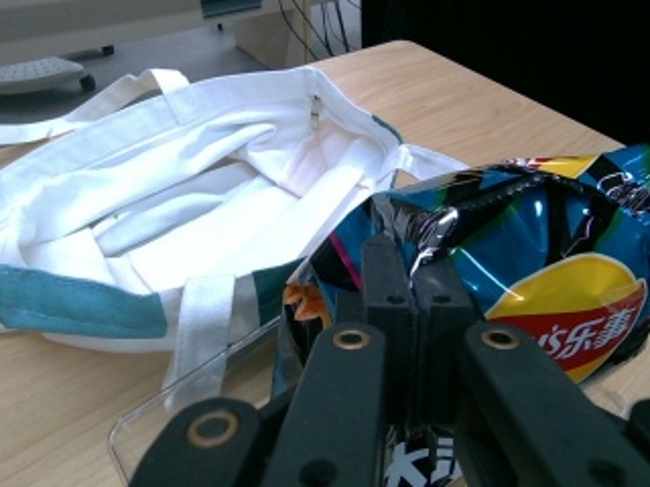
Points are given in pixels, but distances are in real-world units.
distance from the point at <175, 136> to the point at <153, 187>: 4.8 centimetres
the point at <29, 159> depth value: 34.5 centimetres
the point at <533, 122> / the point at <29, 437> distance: 56.7 centimetres
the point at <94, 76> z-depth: 181.1 centimetres
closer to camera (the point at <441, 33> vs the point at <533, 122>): the point at <533, 122>
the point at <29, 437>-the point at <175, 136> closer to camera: the point at <29, 437>
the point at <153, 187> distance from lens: 37.6 centimetres
